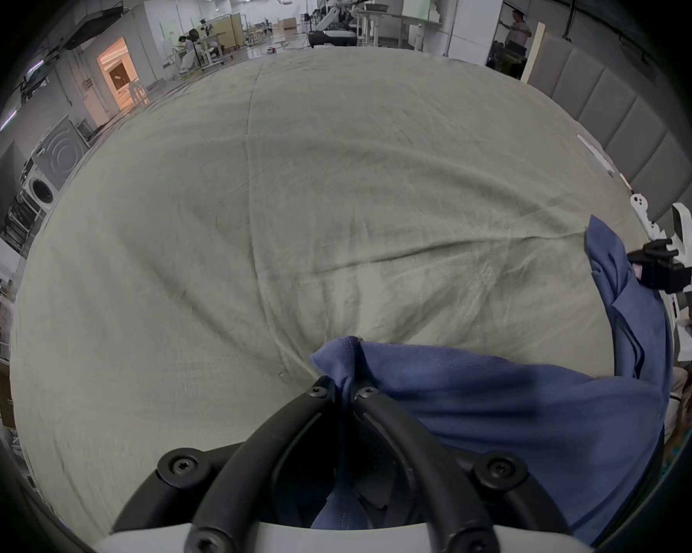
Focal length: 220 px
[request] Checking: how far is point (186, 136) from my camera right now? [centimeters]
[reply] 17.5 centimeters.
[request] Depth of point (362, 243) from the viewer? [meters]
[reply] 0.112 meters.
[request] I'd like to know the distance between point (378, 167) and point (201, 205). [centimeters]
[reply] 12.3 centimeters.
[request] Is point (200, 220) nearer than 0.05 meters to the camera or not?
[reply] No.
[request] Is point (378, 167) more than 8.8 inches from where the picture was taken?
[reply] No.
